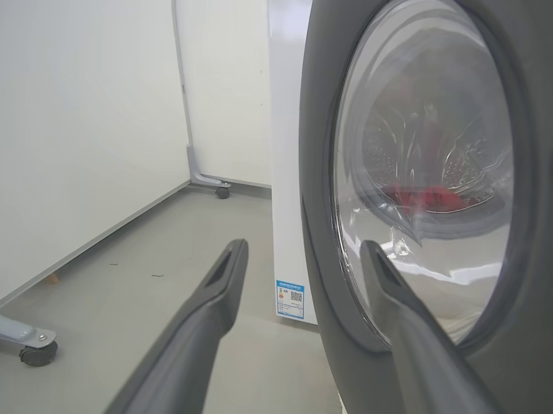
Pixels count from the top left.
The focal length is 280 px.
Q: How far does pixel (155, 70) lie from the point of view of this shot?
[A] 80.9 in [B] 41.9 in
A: [B] 41.9 in
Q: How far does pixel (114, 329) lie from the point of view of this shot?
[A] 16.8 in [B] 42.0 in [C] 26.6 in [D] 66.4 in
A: [C] 26.6 in
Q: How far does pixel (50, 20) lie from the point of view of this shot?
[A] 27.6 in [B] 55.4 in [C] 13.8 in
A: [A] 27.6 in
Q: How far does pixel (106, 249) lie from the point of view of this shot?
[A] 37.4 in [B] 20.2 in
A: [A] 37.4 in
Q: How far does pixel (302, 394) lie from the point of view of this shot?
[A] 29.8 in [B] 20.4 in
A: [B] 20.4 in
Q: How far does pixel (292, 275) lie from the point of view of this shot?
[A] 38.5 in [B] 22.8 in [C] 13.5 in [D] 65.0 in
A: [B] 22.8 in
